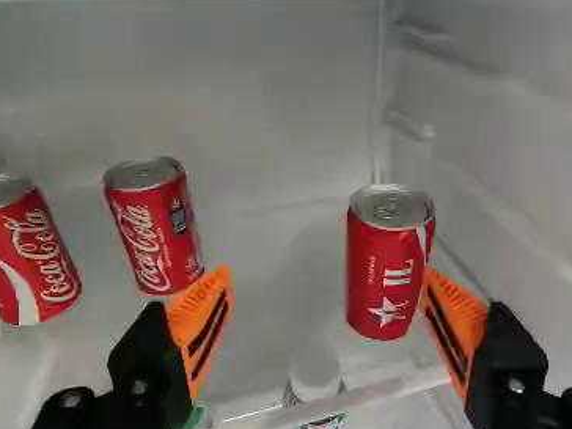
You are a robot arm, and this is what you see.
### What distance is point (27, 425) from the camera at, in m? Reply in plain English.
From the lens, point (27, 425) is about 0.332 m away.

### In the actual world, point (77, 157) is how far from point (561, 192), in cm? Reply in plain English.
The vector from point (77, 157) to point (561, 192) has a length of 41.8 cm.

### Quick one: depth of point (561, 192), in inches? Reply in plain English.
The range from the camera to point (561, 192) is 8.3 in.

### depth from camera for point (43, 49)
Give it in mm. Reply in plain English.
Point (43, 49) appears at a camera distance of 348 mm.

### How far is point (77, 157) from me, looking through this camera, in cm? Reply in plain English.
Looking through the camera, point (77, 157) is about 39.5 cm away.

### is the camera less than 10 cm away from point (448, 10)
No.

